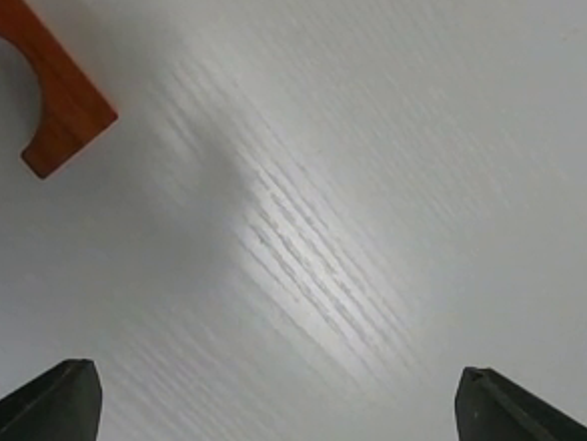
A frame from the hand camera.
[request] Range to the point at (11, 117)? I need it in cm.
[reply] 25.1 centimeters
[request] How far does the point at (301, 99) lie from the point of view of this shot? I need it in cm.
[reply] 27.0 centimeters
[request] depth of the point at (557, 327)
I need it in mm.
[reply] 305 millimeters
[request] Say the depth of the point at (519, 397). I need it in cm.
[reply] 12.2 centimeters
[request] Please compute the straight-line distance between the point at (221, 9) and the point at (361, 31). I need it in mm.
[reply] 48 millimeters
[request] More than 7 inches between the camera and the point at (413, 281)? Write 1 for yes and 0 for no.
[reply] 1
